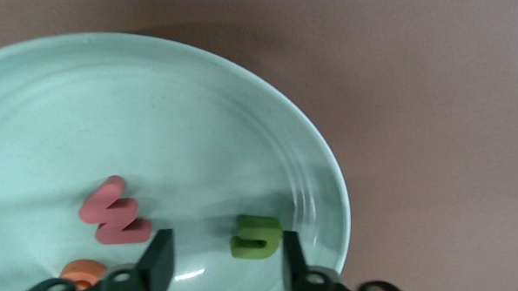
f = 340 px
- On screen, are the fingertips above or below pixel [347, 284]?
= above
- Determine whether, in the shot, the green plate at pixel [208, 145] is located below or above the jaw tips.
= above
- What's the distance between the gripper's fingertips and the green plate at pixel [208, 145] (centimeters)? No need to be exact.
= 5
